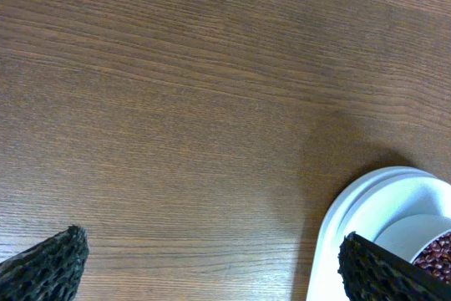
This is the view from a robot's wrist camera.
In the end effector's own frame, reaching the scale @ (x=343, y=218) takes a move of 113mm to the right, 89mm down and 121mm forward.
